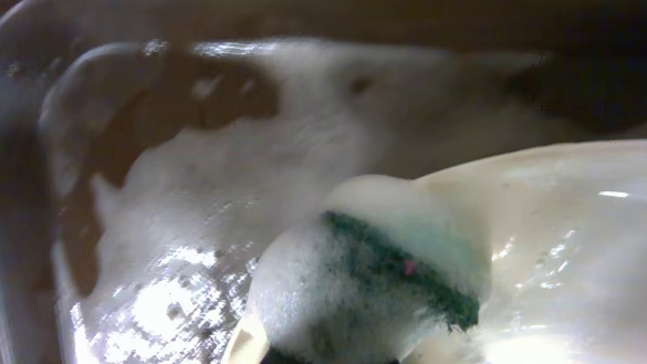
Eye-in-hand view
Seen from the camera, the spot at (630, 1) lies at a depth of 6.8 cm.
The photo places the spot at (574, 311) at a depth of 8.4 cm.
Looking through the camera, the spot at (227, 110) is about 9.6 cm away.
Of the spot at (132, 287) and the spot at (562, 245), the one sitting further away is the spot at (132, 287).
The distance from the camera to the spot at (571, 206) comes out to 7.9 cm.
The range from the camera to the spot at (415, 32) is 8.0 cm.
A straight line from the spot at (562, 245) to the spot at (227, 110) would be 8.9 cm long.
